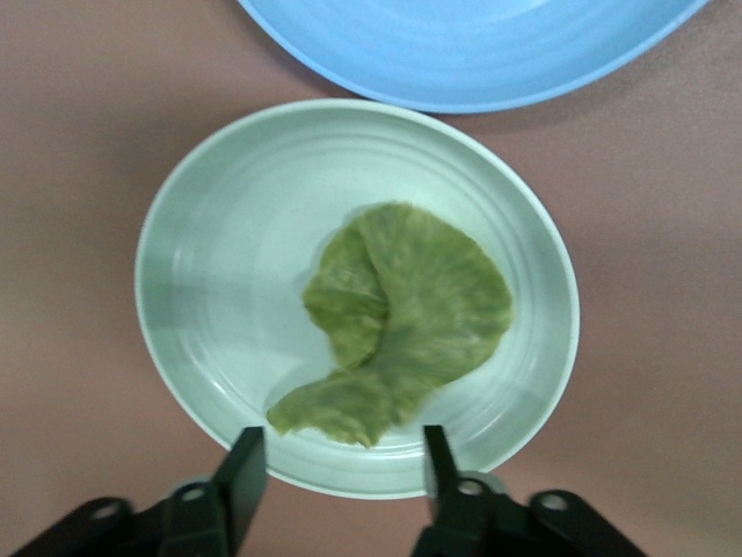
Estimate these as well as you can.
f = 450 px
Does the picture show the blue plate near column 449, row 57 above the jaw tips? Yes.
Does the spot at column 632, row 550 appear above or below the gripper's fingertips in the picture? The spot at column 632, row 550 appears below the gripper's fingertips in the picture.
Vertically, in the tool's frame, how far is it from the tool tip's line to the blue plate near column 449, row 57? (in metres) 0.143 meters up in the wrist view.
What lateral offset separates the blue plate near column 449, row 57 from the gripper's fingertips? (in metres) From here, 0.040 meters to the right.
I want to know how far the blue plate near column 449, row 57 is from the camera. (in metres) 0.170 meters from the camera.
